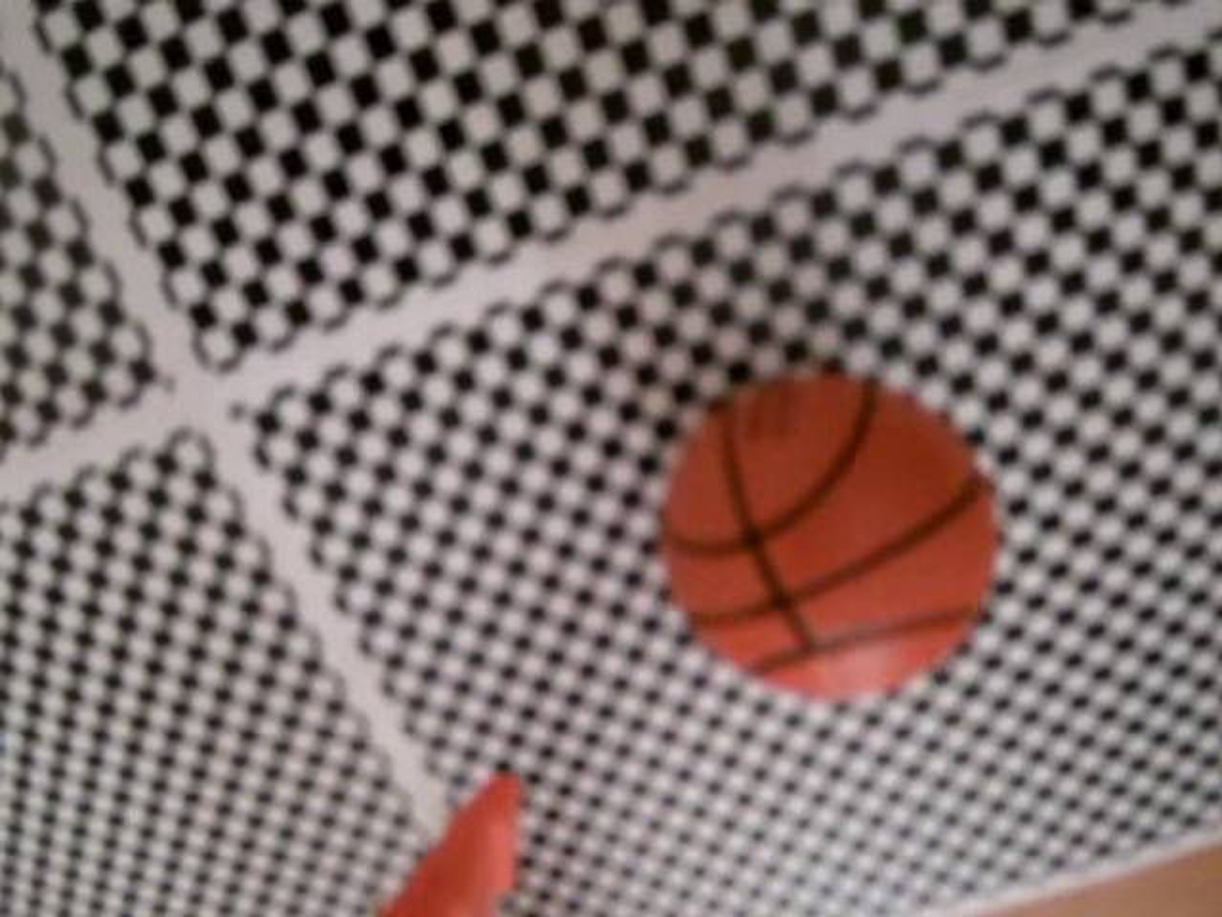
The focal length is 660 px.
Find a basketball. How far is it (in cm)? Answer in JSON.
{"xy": [825, 537], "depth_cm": 9.6}
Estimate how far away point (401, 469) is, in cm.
15.0
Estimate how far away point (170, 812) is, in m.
0.181
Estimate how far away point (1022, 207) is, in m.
0.137
